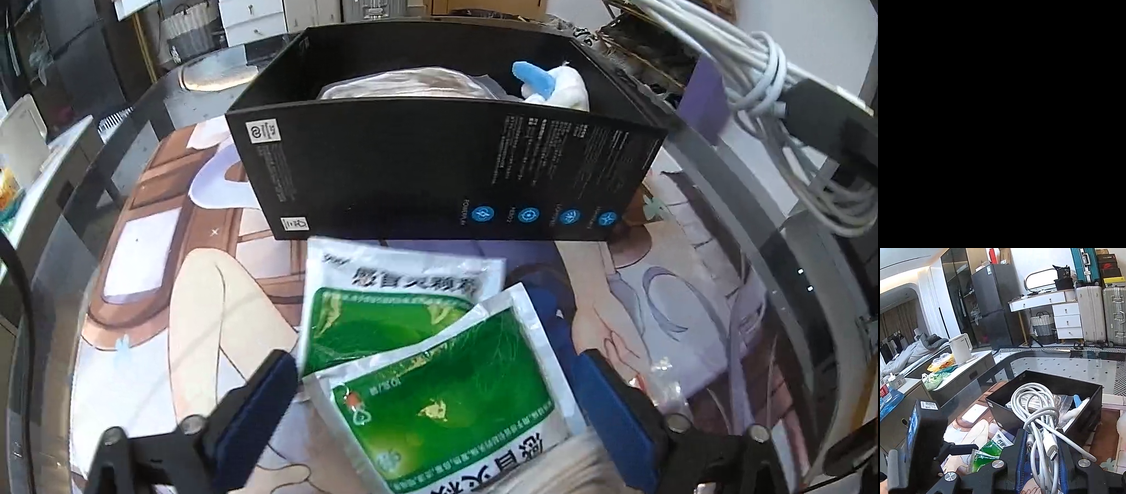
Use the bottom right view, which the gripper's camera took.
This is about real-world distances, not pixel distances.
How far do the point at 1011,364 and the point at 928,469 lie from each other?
56.4cm

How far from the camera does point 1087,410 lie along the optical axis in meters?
0.190

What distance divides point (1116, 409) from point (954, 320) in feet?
11.010

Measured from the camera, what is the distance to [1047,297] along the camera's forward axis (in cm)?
180.8

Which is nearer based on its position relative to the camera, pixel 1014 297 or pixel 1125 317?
pixel 1125 317

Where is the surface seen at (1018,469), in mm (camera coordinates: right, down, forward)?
(6, 50, 69)

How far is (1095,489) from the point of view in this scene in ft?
0.139

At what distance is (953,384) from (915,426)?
3.081ft

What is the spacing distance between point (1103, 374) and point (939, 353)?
1.865 metres

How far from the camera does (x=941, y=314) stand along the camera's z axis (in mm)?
3293

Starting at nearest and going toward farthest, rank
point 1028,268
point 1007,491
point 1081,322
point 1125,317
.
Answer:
point 1007,491
point 1125,317
point 1081,322
point 1028,268

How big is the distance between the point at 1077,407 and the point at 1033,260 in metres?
2.566

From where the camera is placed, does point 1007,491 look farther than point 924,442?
No

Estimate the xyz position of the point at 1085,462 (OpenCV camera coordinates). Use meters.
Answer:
(0.040, 0.046, 0.062)

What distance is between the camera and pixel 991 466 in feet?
0.233

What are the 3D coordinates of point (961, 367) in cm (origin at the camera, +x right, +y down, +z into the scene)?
(-32.3, -3.4, 119.5)

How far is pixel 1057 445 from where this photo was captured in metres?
0.086

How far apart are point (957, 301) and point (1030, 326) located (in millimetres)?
1574

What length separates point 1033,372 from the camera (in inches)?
12.85

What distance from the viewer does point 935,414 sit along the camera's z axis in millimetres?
140

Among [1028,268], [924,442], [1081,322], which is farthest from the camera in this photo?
[1028,268]

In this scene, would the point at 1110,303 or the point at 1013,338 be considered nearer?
the point at 1110,303

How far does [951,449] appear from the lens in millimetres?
224
